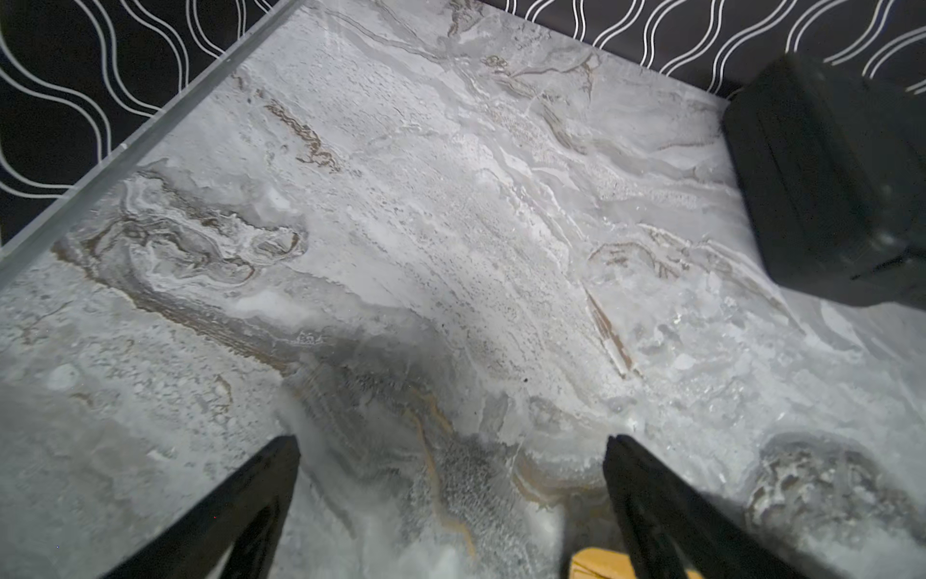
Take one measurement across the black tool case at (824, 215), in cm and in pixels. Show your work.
Physical span ≈ 18.1 cm
Opposite edges: (824, 64), (824, 297)
Span in the image = 297 − 64 = 233 px
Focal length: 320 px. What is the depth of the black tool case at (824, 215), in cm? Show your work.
Depth = focal length × physical span ÷ span in the image = 320 × 18.1 ÷ 233 = 24.9 cm
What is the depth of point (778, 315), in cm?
22.5
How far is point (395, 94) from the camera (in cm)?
24.9
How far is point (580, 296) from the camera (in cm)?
20.1
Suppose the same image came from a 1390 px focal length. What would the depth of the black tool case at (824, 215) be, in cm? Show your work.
Depth = focal length × physical span ÷ span in the image = 1390 × 18.1 ÷ 233 = 108.0 cm
